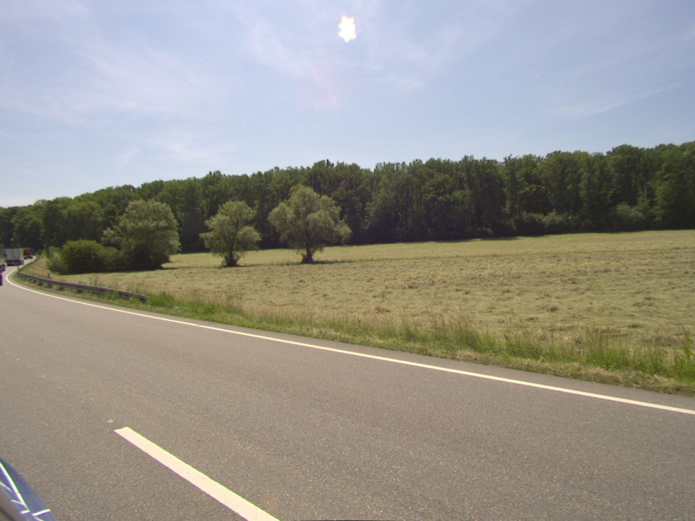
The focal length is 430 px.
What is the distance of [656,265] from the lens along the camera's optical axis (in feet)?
129

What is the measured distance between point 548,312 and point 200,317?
14.5 m

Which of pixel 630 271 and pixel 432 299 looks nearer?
pixel 432 299

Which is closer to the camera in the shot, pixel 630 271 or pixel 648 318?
pixel 648 318

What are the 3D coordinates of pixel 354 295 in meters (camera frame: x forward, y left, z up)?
(30.04, -0.51, -2.38)

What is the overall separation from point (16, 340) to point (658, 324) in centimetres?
1885

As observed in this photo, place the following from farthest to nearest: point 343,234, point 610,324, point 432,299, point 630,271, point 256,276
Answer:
point 343,234
point 256,276
point 630,271
point 432,299
point 610,324

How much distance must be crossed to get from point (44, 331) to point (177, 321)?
2941mm

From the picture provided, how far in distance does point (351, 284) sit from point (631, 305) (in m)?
24.0

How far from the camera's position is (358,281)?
42398 millimetres

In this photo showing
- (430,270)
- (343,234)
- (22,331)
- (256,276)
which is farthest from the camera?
(343,234)

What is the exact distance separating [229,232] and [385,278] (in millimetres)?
44442

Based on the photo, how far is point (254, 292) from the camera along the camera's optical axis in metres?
37.9

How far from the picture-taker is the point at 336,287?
3604cm

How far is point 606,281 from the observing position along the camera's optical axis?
2955 centimetres

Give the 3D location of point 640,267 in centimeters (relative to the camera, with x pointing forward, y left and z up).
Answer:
(3927, -2660, -60)

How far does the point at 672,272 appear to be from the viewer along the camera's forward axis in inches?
1341

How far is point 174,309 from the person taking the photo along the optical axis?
13.9 metres

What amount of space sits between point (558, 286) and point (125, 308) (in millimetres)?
25683

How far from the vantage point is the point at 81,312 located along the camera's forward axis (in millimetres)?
14644

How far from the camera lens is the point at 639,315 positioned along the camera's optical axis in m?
16.7

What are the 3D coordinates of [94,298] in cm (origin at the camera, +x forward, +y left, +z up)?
(1974, 1150, -166)

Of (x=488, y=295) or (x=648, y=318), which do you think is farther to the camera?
(x=488, y=295)
